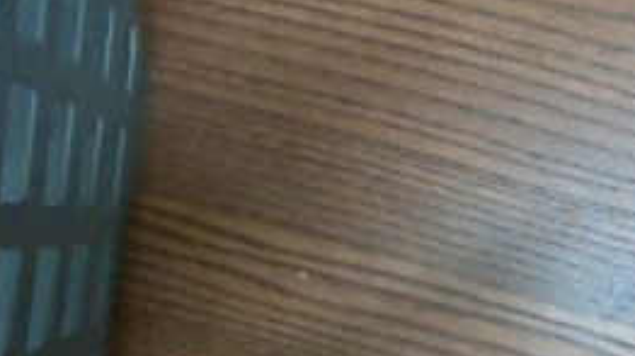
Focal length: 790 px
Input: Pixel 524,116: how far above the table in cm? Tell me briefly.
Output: Its height is 0.0 cm.
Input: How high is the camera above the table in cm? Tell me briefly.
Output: The camera is at 29.2 cm.
